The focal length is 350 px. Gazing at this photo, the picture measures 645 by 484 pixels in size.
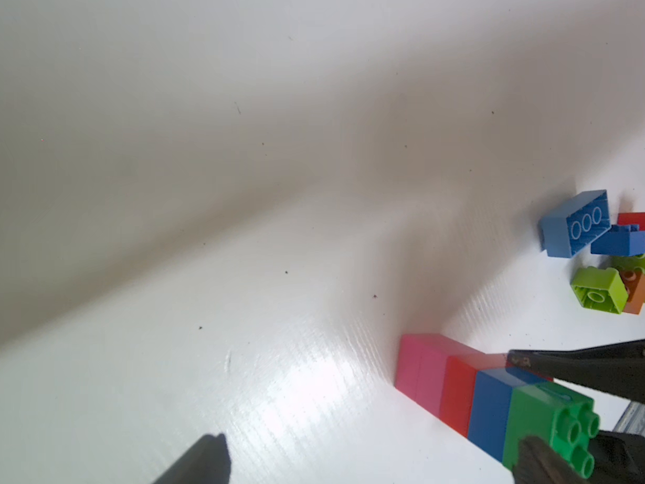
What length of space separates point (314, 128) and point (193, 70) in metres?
0.056

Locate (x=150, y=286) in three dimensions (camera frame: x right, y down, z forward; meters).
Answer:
(-0.068, 0.018, 0.155)

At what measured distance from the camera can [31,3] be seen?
0.140 metres

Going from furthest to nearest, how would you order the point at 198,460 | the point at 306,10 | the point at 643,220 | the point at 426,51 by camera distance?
the point at 643,220
the point at 426,51
the point at 306,10
the point at 198,460

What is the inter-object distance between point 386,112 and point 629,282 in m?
0.270

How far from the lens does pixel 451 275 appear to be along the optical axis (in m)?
0.221

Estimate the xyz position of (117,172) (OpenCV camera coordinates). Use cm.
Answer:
(-7.7, -2.5, 15.0)

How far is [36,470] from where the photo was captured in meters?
0.143

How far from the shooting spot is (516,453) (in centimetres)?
13.7

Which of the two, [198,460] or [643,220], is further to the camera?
[643,220]

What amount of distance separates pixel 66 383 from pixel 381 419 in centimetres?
15.0

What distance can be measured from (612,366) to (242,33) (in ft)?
0.716

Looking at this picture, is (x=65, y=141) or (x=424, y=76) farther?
(x=424, y=76)

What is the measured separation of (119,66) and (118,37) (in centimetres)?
1.0

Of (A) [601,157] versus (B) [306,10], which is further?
(A) [601,157]

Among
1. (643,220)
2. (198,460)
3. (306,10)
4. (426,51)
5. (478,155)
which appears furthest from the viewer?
(643,220)

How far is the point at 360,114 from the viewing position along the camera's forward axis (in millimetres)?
191

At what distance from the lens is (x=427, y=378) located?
0.186 m

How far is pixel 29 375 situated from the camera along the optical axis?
0.142 meters

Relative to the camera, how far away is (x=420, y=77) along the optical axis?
206 millimetres

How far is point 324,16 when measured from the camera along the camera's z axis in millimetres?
181

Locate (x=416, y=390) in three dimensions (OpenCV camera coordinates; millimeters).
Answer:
(55, 79, 192)
